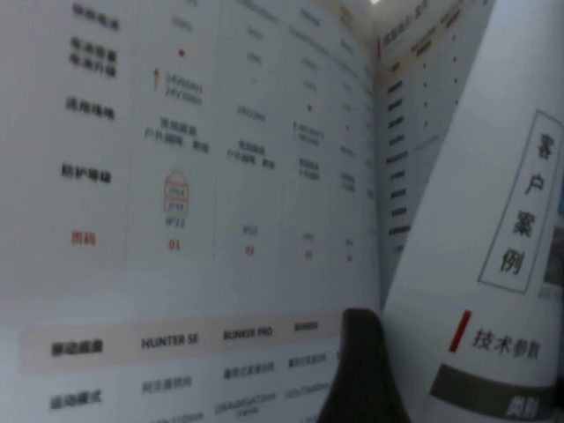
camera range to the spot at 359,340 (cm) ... 9.7
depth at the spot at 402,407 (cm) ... 7.7
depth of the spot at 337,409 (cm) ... 7.6
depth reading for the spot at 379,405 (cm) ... 7.7
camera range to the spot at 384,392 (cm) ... 8.0
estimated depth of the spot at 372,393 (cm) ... 8.0
